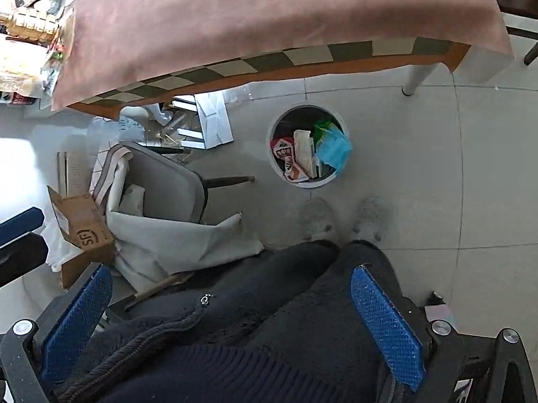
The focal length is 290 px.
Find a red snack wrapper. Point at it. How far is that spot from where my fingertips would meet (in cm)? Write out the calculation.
Where the fingertips would meet: at (232, 261), depth ≈ 12.9 cm
Red snack wrapper: at (283, 149), depth ≈ 88.1 cm
Ahead = object depth - fingertip depth = 88.1 - 12.9 = 75.2 cm
Right of the fingertips ≈ 16.3 cm
Down from the fingertips ≈ -13.6 cm
Total distance = √(ahead² + right² + down²) = √(75.2² + 16.3² + (-13.6)²) = 78.1 cm
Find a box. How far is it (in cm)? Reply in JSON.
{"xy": [83, 227], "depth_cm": 71.0}
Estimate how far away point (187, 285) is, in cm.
83.1
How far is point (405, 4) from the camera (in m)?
0.273
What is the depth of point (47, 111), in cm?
74.7
